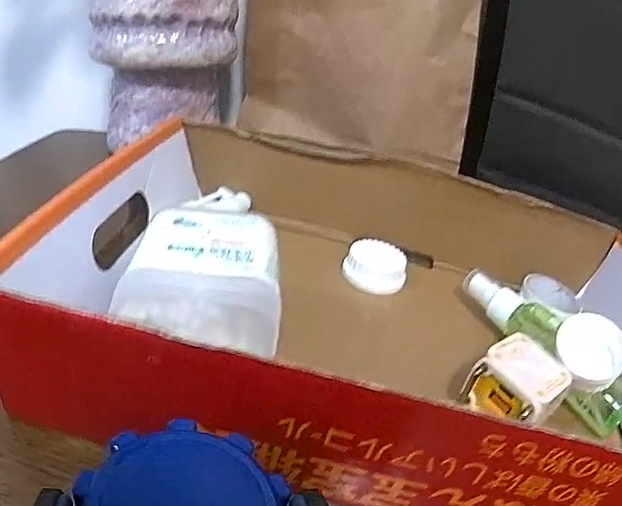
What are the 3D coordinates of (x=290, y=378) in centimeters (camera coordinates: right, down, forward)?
(-0.5, 3.5, 14.3)

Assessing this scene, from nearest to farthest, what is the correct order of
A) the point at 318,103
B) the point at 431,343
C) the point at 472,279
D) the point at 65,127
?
the point at 431,343
the point at 472,279
the point at 318,103
the point at 65,127

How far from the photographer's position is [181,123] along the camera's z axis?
1.119 ft

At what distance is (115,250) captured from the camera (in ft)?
0.825

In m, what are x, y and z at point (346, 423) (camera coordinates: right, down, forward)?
(0.012, 0.050, 0.149)

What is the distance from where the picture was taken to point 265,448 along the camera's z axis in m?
0.161

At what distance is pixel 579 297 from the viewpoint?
0.351 metres

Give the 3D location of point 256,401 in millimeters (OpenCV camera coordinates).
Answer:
(-16, 44, 150)

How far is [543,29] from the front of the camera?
0.344 meters

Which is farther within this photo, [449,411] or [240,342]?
[240,342]

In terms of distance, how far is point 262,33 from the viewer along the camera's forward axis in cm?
44.3

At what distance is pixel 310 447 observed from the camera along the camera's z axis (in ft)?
0.517

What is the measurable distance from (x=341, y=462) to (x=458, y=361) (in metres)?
0.134

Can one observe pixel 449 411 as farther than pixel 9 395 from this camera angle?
No

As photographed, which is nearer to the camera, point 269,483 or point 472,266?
point 269,483

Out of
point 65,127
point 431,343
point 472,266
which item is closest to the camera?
point 431,343

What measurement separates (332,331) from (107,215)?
13.0 centimetres

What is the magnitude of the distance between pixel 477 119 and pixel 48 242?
1.126ft

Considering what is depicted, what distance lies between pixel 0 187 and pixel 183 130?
181mm

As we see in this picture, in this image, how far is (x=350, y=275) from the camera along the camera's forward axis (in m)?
0.320

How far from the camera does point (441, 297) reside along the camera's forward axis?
1.074 feet

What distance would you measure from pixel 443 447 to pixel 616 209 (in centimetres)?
33.4

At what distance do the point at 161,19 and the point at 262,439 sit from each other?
34.4 centimetres
